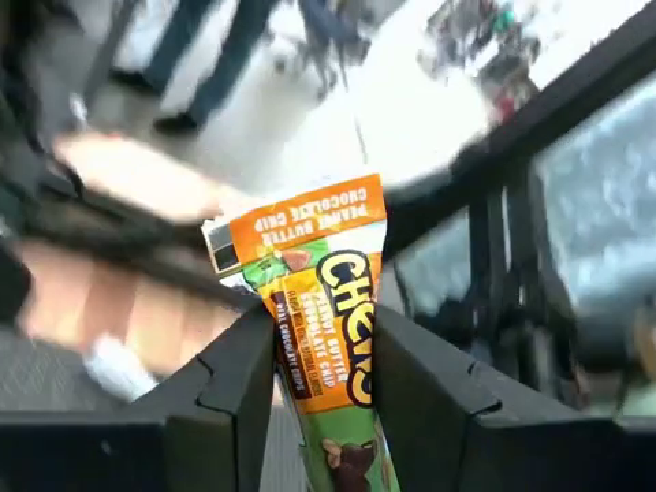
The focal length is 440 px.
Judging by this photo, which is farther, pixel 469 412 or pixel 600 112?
pixel 600 112

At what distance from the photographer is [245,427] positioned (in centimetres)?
6.4

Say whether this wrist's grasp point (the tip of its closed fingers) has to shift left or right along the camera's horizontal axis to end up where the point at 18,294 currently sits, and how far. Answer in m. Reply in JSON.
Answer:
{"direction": "left", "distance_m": 0.130}

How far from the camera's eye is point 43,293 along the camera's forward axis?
361 millimetres

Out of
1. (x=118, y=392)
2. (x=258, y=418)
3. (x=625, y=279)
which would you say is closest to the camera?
(x=258, y=418)

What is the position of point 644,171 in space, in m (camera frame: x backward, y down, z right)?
(-1.619, -0.256, 1.083)

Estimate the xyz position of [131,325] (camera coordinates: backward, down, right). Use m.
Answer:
(-0.403, 0.076, -0.187)

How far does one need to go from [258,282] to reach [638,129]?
194.1 cm

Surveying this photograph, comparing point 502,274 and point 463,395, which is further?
point 502,274

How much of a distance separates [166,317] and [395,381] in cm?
39.4

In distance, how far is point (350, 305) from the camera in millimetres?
94

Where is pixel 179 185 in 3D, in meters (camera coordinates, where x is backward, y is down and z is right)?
(-0.525, -0.074, -0.182)

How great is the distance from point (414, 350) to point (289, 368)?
28 mm

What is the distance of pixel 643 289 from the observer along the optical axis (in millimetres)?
1603

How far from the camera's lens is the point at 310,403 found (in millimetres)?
93

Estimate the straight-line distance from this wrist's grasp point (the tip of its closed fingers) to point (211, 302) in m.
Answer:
0.401

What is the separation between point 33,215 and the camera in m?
0.375

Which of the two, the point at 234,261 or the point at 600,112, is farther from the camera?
the point at 600,112

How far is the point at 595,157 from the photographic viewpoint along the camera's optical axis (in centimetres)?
174.0

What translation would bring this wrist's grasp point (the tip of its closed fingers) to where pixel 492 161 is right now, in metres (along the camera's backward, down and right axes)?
(-0.284, -0.092, 0.140)

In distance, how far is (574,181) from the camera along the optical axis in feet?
5.854

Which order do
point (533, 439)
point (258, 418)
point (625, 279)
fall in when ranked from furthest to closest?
point (625, 279) → point (258, 418) → point (533, 439)

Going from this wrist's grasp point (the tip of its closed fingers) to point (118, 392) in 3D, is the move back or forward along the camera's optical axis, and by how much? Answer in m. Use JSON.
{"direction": "forward", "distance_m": 0.244}

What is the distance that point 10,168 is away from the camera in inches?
14.06

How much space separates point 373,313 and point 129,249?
39.9cm

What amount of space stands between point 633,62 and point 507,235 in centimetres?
31.3
